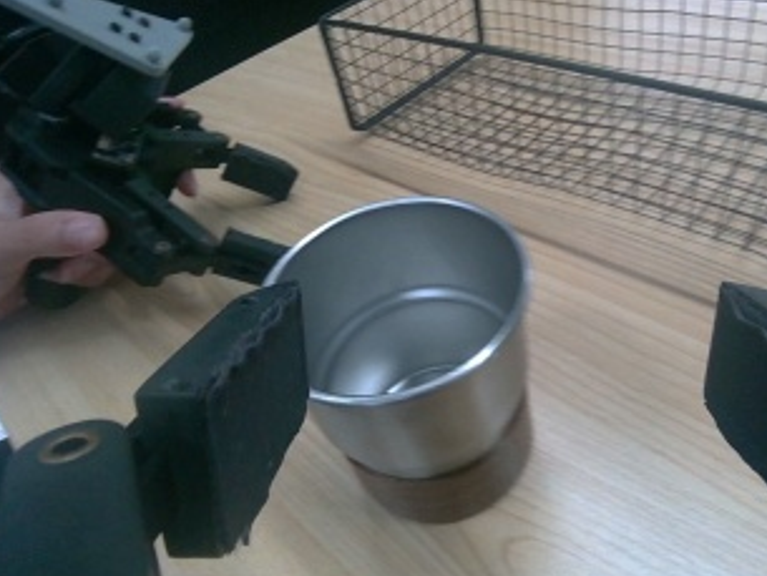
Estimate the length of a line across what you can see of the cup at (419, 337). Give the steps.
Real size ≈ 8.8 cm
Endpoints: (373, 205), (464, 464)
Apparent size = √((464 - 373)² + (464 - 205)²) = 275 px
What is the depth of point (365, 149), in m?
0.371
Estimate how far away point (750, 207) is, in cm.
26.9
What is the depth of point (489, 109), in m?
0.381
